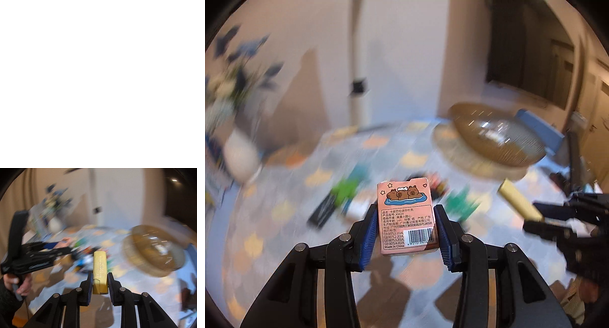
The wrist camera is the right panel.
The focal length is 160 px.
Question: What is the depth value of the small pink card box at x=407, y=217?
[1] 6.4 centimeters
[2] 10.3 centimeters
Answer: [2] 10.3 centimeters

Question: Estimate depth: the patterned tablecloth at x=281, y=239.
[1] 27.3 centimeters
[2] 15.7 centimeters
Answer: [2] 15.7 centimeters

Question: What's the z-distance of the point at x=342, y=126 from the camera?
[1] 66.9 centimeters
[2] 40.4 centimeters
Answer: [2] 40.4 centimeters

Question: The gold box at x=519, y=200: less than 6.1 centimeters from camera?
[1] Yes
[2] No
Answer: [2] No

